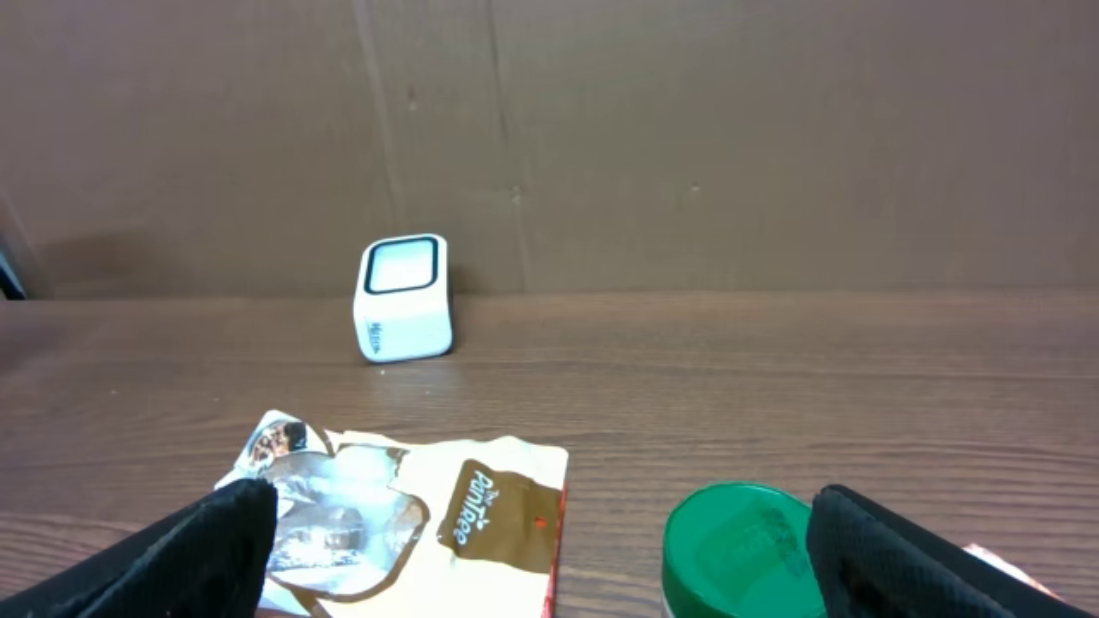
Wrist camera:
Prompt: how wide the scanner at pixel (407, 299) is? [centimetres] Leave out the unit.
Response: 9.1

Prompt: Which one's further back, the scanner at pixel (407, 299) or the bag at pixel (412, 505)?
Response: scanner

